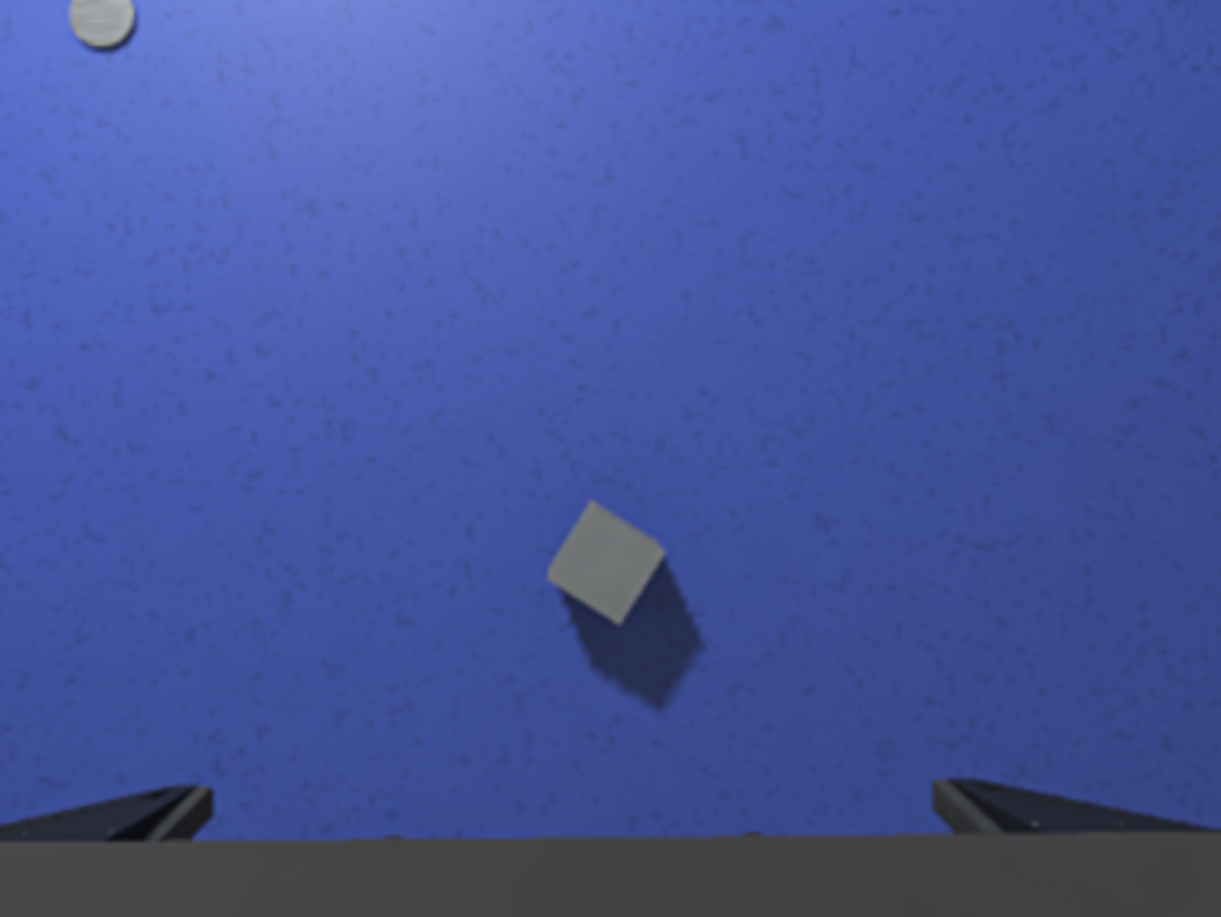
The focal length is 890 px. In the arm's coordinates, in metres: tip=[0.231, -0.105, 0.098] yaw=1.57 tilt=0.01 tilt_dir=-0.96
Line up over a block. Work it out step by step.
Block: at (605, 562)
Where the gripper would land: (573, 587)
Gap right in the image ~ 0.011 m
Gap up in the image ~ 0.008 m
Image right, in the arm's axes = (cos(yaw), sin(yaw)) = (cos(1.57), sin(1.57)) = (0.001, 1.000)
Image up, in the arm's axes = (-sin(yaw), cos(yaw)) = (-1.000, 0.001)
Move = gap right * image right + gap up * image up = 0.011 * (0.001, 1.000) + 0.008 * (-1.000, 0.001) = (-0.008, 0.011) m
Goal = tip + move = (0.231, -0.105) + (-0.008, 0.011) = (0.223, -0.094) m
Length of the move = sqrt((-0.008)**2 + 0.011**2) = 0.014 m
Already lined up (within 0.02 m)? 0.014 < 0.02, so yes
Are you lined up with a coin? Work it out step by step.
Coin: at (102, 14)
Where the gripper would land: (573, 587)
Gap right in the image ~ -0.172 m
Gap up in the image ~ 0.209 m
Image right, in the arm's axes = (cos(yaw), sin(yaw)) = (cos(1.57), sin(1.57)) = (0.001, 1.000)
Image up, in the arm's axes = (-sin(yaw), cos(yaw)) = (-1.000, 0.001)
Move = gap right * image right + gap up * image up = -0.172 * (0.001, 1.000) + 0.209 * (-1.000, 0.001) = (-0.209, -0.172) m
Goal = tip + move = (0.231, -0.105) + (-0.209, -0.172) = (0.022, -0.277) m
Length of the move = sqrt((-0.209)**2 + (-0.172)**2) = 0.271 m
Lined up (within 0.02 m)? 0.271 >= 0.02, so no
